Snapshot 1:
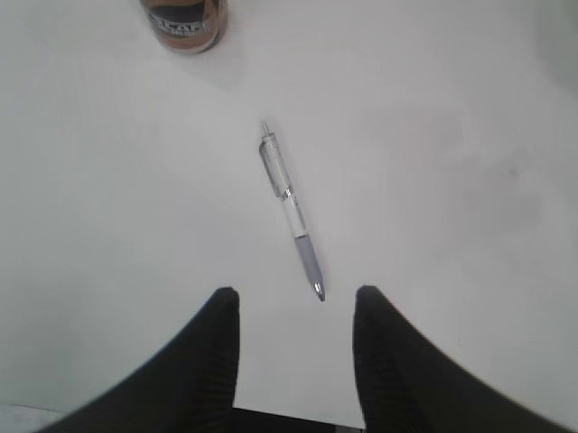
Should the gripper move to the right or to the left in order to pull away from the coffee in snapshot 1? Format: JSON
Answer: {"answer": "right"}
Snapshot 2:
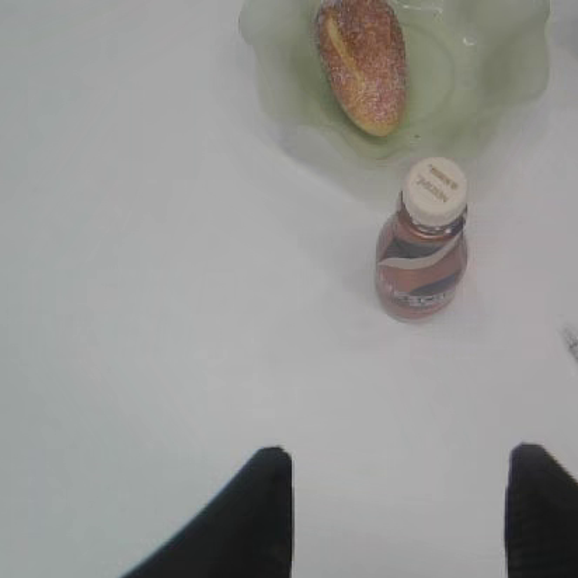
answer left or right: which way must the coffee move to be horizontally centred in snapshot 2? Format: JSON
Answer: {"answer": "left"}
